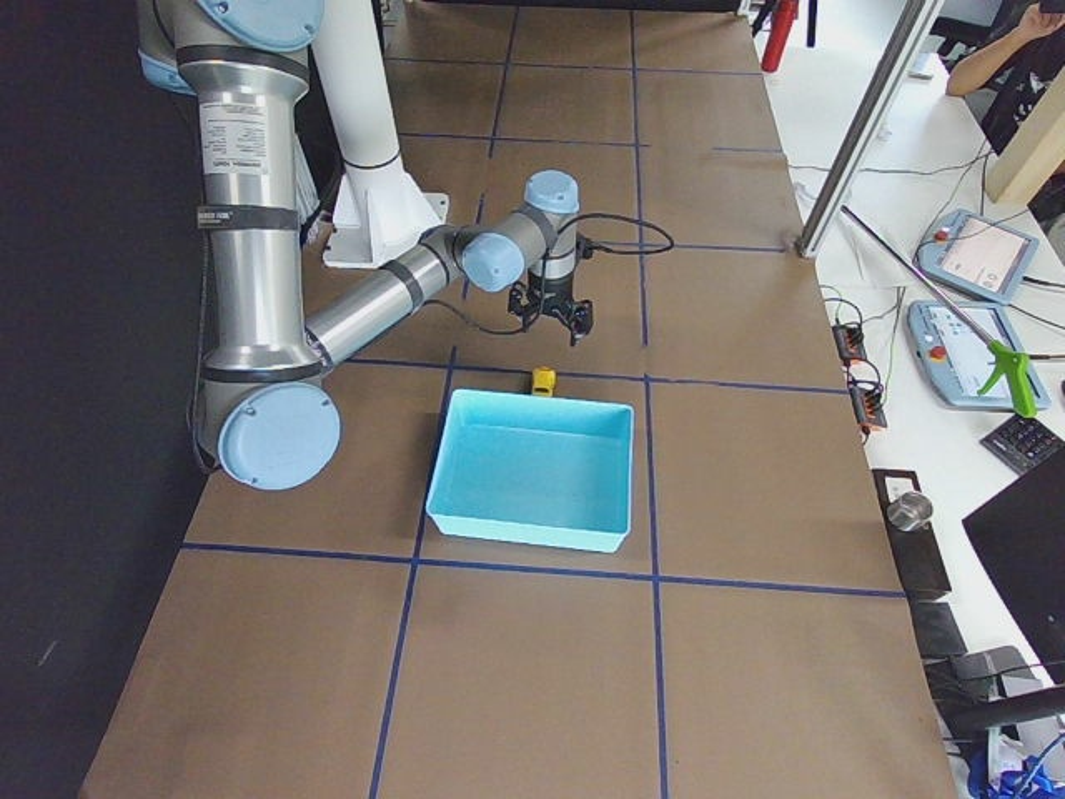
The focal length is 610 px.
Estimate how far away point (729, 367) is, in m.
1.258
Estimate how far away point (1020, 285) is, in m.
1.516
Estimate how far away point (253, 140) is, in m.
0.575
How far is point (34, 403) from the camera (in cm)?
80.6
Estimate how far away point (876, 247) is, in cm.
158.3
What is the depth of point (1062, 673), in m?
0.873
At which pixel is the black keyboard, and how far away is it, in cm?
(1017, 441), 126.1 cm
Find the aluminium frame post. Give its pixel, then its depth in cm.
(911, 29), 102.5 cm
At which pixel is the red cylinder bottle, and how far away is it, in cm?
(782, 25), 201.1 cm
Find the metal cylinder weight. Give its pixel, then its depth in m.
(912, 510), 1.092 m
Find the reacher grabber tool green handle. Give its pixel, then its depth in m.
(1002, 353), 1.259 m
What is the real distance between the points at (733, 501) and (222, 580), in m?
0.874
